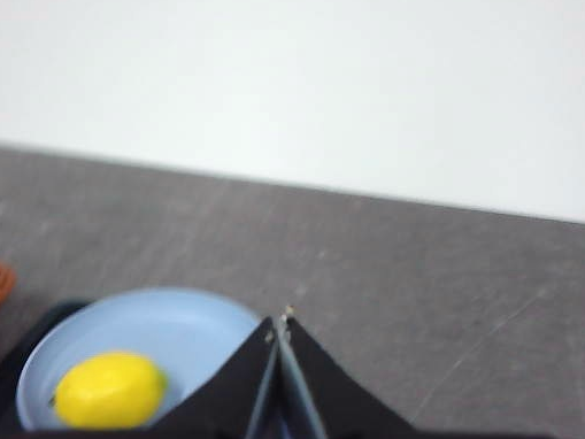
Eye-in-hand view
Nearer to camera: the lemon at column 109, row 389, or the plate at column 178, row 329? In the depth comparison of the lemon at column 109, row 389 and the plate at column 178, row 329, the closer one is the lemon.
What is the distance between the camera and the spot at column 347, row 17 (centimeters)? The distance between the lens and the spot at column 347, row 17 is 70.1 cm.
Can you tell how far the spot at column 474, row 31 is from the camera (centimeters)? The camera is separated from the spot at column 474, row 31 by 68.7 cm.
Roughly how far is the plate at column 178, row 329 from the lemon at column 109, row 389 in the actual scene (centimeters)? The distance from the plate at column 178, row 329 to the lemon at column 109, row 389 is 12.6 cm.
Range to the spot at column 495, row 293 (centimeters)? The distance from the camera to the spot at column 495, row 293 comes out to 60.1 cm.
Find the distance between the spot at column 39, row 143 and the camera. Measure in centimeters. The z-distance from the camera to the spot at column 39, row 143 is 84.9 cm.
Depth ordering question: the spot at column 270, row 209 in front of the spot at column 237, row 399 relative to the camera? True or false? False
